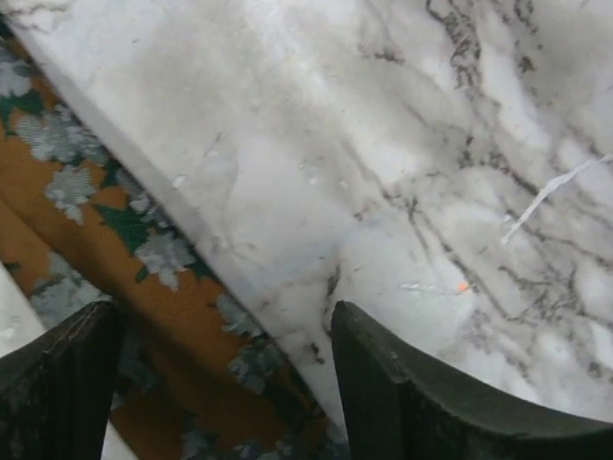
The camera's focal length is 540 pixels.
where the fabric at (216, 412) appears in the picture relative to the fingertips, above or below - Below.
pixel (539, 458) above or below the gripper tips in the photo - Below.
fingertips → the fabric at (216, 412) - 3.2 centimeters.
